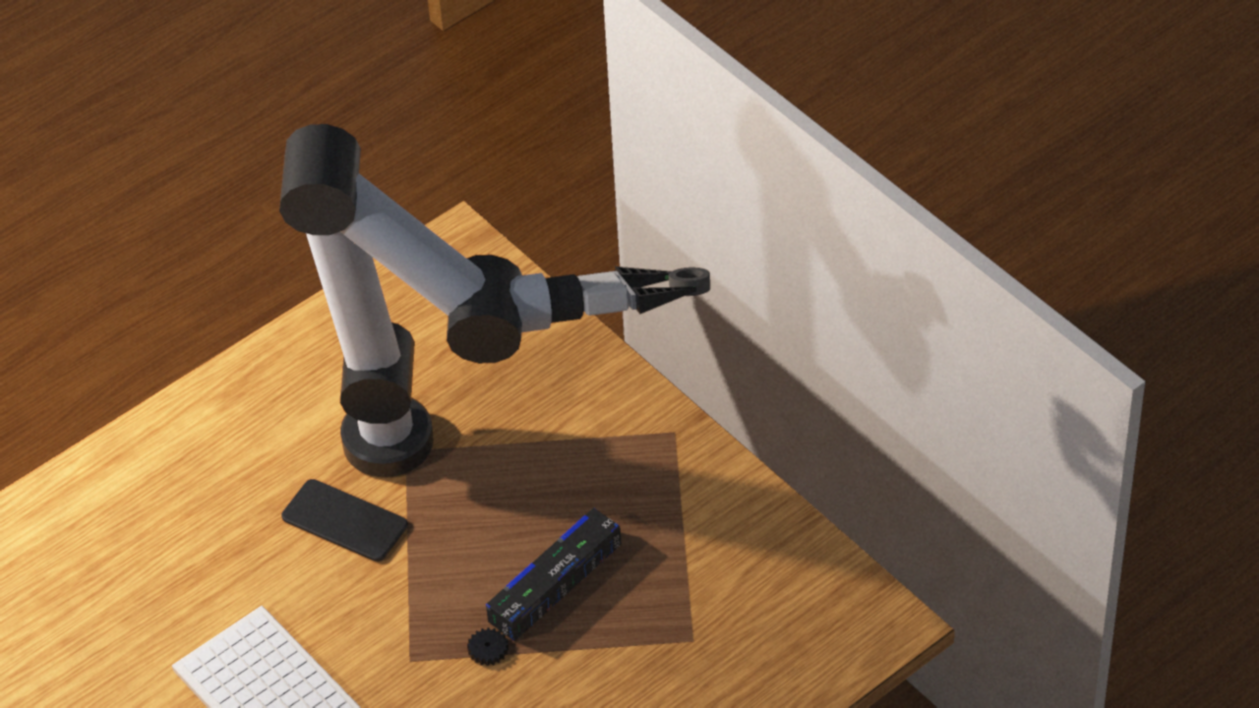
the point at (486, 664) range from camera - 3.81 m.
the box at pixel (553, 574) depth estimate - 3.84 m.
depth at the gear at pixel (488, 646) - 3.83 m.
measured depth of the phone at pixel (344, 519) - 3.95 m.
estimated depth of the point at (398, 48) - 5.50 m.
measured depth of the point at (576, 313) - 3.75 m.
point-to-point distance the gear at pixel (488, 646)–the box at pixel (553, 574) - 0.11 m.
